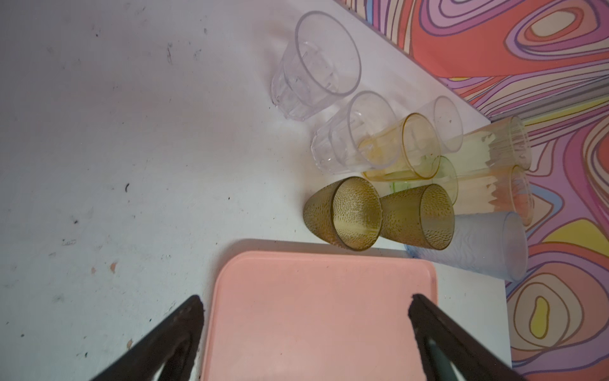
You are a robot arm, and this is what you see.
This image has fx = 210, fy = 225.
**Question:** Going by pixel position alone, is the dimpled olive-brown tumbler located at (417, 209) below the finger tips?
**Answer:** No.

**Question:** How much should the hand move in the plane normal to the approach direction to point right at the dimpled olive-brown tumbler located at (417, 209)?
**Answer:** To center the dimpled olive-brown tumbler located at (417, 209) on the tool axis, the gripper moves 0.132 m right and 0.048 m down.

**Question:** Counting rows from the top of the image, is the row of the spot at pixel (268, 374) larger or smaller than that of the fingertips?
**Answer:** The row number is larger for the spot at pixel (268, 374).

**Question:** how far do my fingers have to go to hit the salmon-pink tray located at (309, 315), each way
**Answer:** The fingertips need to go 0.005 m right, 0.163 m down and 0.106 m forward.

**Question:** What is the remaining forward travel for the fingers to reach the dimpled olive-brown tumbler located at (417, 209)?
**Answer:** The dimpled olive-brown tumbler located at (417, 209): 0.151 m.

